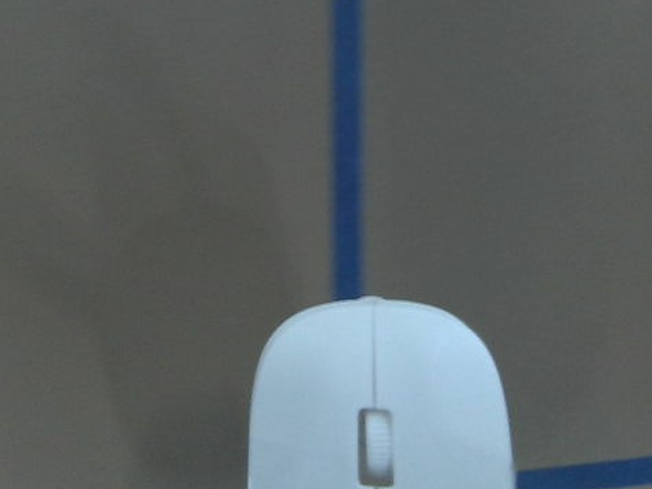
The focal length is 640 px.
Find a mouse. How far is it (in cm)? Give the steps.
Pixel: (380, 412)
Endpoints: (250, 404), (504, 404)
Apparent size = 504 − 250 = 254 px
Actual size ≈ 4.9 cm
Distance = focal length × actual size / apparent size = 640 × 4.9 / 254 = 12.3 cm
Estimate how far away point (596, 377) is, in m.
0.233
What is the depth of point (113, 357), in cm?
21.0
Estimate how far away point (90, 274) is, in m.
0.209
